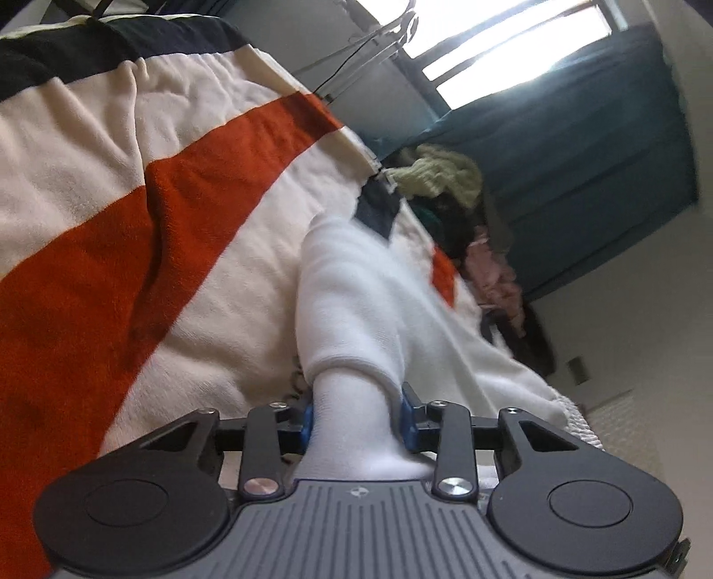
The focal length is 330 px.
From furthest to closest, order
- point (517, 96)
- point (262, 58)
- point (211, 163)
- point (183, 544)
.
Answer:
point (517, 96) > point (262, 58) > point (211, 163) > point (183, 544)

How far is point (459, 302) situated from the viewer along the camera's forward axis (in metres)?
0.71

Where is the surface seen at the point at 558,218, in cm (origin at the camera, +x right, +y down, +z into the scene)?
(122.4, -44.9, 173.7)

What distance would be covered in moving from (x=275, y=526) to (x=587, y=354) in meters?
2.07

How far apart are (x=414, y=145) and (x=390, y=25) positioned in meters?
0.61

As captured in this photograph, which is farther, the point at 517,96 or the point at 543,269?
the point at 543,269

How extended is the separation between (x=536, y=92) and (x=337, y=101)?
40.24 inches

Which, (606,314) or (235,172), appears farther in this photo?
(606,314)

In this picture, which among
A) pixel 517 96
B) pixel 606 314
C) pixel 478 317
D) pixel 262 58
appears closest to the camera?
pixel 262 58

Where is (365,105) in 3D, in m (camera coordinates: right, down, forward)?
(0.046, -0.944, 1.529)

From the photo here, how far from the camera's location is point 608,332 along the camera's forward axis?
1550 millimetres

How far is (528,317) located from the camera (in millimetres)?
1962

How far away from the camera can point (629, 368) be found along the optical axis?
1.31 m

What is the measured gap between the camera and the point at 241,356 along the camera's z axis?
20.1 cm

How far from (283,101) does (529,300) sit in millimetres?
2155

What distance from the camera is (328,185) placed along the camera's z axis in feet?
1.64

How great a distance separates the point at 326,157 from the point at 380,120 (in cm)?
124.0

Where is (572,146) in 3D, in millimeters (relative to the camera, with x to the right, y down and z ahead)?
(1194, -818, 1449)

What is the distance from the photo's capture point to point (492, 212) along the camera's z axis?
159.4 cm

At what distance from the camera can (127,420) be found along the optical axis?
12.6 centimetres

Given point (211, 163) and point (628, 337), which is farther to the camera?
point (628, 337)

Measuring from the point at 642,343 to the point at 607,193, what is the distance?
931 mm

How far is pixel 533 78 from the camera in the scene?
1256 mm
